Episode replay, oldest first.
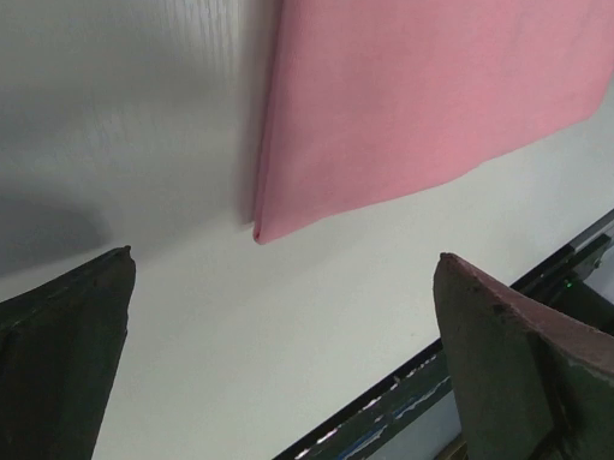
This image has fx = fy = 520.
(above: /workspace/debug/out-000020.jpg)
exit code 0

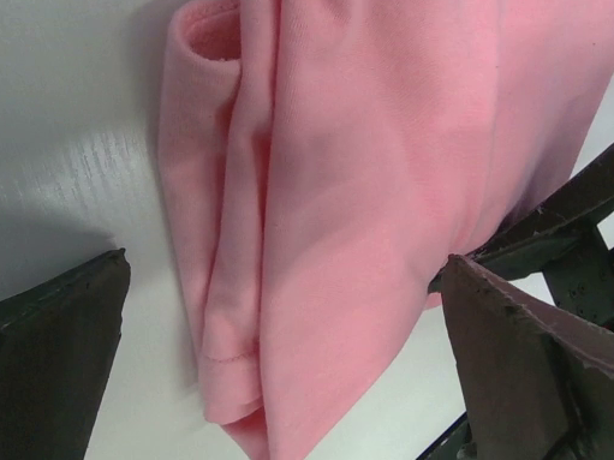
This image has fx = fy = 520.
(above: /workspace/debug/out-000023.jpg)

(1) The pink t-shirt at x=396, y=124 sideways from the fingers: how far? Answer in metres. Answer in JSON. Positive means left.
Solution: {"left_m": -0.033}
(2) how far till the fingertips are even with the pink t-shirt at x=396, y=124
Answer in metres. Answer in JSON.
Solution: {"estimate_m": 0.034}
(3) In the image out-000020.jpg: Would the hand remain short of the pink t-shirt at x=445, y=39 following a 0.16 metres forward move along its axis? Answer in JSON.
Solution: {"estimate": false}
